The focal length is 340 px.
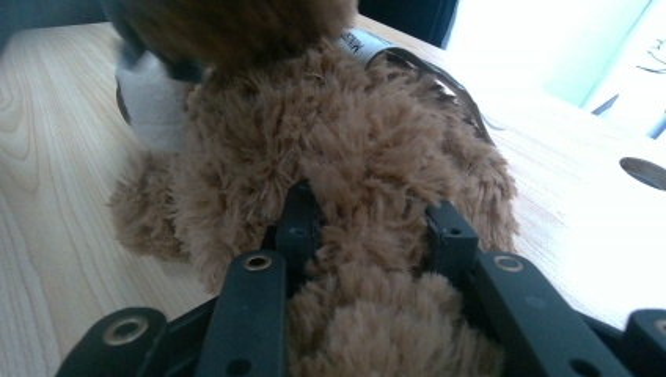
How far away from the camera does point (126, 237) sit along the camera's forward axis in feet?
0.58

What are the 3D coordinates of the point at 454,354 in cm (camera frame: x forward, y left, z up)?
(6.9, -2.5, -3.4)

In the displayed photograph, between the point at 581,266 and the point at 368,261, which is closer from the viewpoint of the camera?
the point at 368,261

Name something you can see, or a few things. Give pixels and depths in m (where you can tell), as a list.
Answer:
- brown plush toy [338,157]: 0.093 m
- white tag [150,98]

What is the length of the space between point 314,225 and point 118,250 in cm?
15.4

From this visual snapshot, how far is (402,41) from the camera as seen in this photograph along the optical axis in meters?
0.52

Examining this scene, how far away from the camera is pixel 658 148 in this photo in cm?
35.2

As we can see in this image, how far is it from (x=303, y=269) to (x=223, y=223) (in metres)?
0.04

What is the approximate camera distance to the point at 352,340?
6.9 cm

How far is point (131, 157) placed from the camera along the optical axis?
0.798 feet

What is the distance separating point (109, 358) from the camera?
0.05 meters

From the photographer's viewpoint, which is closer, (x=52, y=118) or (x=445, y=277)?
(x=445, y=277)

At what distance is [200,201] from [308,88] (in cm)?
5.3

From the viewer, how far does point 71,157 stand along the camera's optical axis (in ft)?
0.77

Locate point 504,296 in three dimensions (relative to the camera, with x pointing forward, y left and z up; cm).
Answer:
(6.2, -3.2, -2.0)

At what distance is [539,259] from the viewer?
215 millimetres

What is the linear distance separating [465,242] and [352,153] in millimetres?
37

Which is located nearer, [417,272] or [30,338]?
[417,272]
